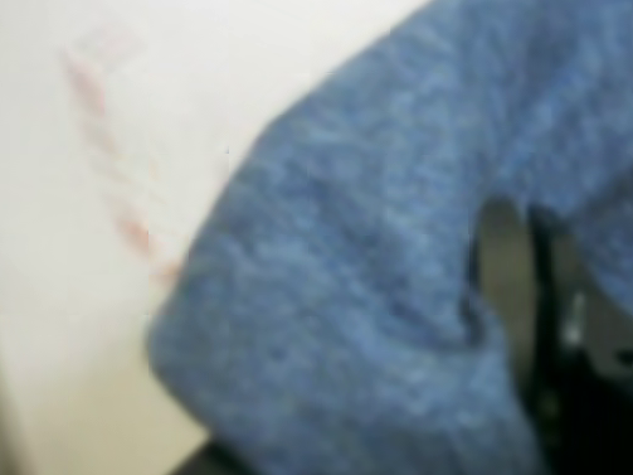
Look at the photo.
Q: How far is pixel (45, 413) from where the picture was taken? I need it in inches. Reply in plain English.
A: From the lens, pixel (45, 413) is about 20.4 inches away.
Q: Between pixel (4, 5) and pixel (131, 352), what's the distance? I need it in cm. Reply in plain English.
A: The segment joining pixel (4, 5) and pixel (131, 352) has a length of 26.7 centimeters.
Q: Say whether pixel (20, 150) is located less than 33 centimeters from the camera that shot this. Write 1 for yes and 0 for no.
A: 0
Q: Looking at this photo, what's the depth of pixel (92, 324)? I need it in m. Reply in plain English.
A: Pixel (92, 324) lies at roughly 0.484 meters from the camera.
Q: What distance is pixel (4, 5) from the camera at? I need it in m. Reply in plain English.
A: The range from the camera to pixel (4, 5) is 0.552 meters.
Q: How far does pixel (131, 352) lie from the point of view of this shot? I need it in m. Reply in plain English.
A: Along the camera's viewing axis, pixel (131, 352) is 0.459 meters out.
